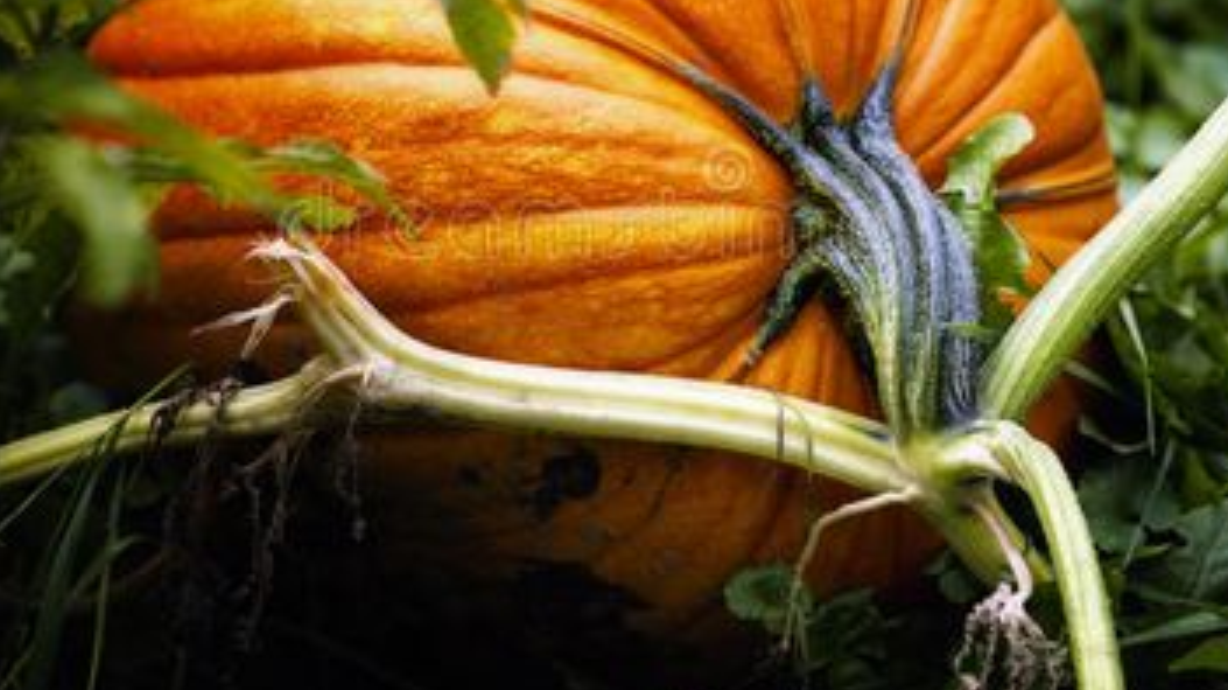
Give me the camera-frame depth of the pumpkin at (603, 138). 85.3 cm
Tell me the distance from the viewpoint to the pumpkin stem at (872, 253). 84.6 cm
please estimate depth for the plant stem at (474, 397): 79.7 cm
